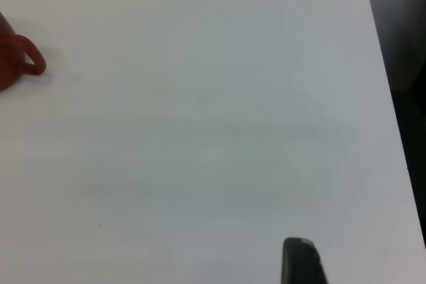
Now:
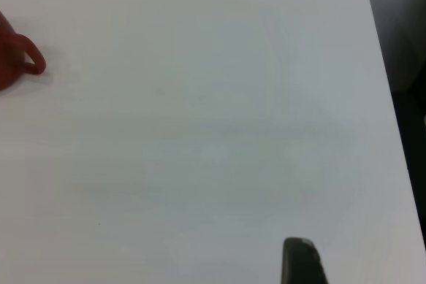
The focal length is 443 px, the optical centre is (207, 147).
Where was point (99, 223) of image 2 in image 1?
[99, 224]
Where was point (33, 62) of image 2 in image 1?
[33, 62]
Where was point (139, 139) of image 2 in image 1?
[139, 139]
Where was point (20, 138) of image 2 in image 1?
[20, 138]
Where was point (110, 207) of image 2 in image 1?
[110, 207]
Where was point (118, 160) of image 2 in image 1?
[118, 160]
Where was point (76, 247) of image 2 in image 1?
[76, 248]
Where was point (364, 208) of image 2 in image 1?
[364, 208]
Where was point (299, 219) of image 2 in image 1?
[299, 219]
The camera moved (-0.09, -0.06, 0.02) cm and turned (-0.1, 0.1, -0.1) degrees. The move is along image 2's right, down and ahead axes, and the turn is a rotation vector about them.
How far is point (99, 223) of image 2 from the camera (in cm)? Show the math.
Match in image 1: (99, 224)
Lens distortion: small
Corrected for the turn = (99, 224) rotated by (0.1, -0.1, 0.1) degrees = (98, 223)
Disparity in x = 98 - 99 = -1 px, too small to triangulate
Estimated depth ≈ 48.9 cm
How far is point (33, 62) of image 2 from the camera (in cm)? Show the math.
Match in image 1: (33, 62)
Lens distortion: small
Corrected for the turn = (33, 62) rotated by (0.1, -0.1, 0.1) degrees = (32, 61)
Disparity in x = 32 - 33 = -1 px, too small to triangulate
Estimated depth ≈ 57.6 cm
